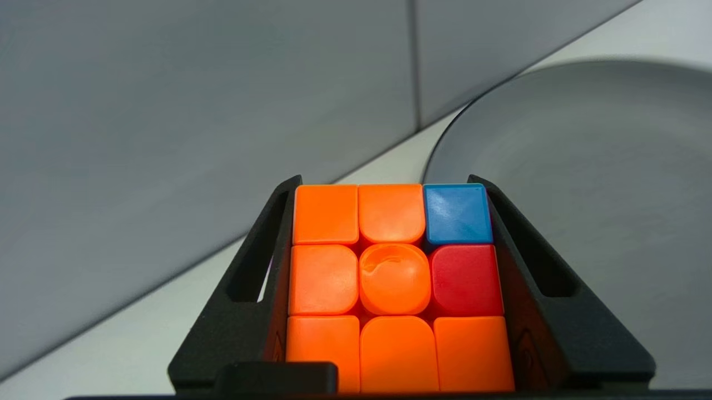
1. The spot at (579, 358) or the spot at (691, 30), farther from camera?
The spot at (691, 30)
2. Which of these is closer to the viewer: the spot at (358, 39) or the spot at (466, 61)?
The spot at (358, 39)
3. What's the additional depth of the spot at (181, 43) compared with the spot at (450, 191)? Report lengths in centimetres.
3.6cm
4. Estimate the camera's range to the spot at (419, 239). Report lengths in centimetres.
10.1cm
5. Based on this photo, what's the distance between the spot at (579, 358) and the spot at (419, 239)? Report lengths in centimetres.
4.7cm
